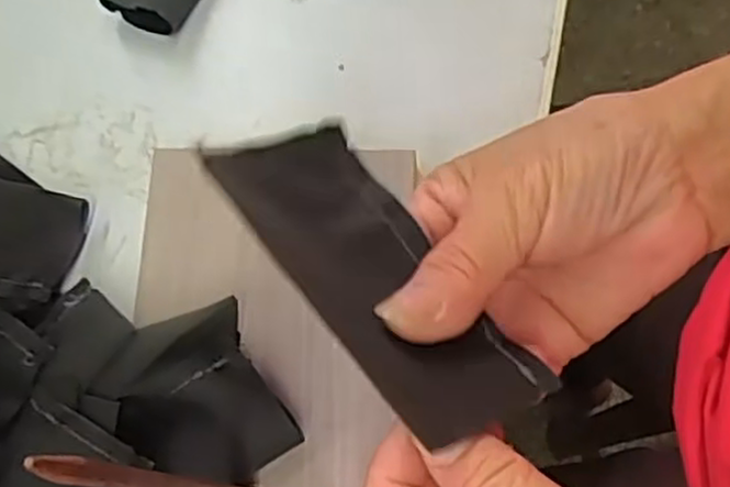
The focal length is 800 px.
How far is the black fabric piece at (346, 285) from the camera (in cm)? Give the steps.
Opposite edges: (250, 143), (498, 429)
Physical size ≈ 10.9 cm
Size in pixels = √((498 − 250)² + (429 − 143)²) = 379 px
Distance from the camera = focal length × physical size / size in pixels = 800 × 10.9 / 379 = 23.0 cm
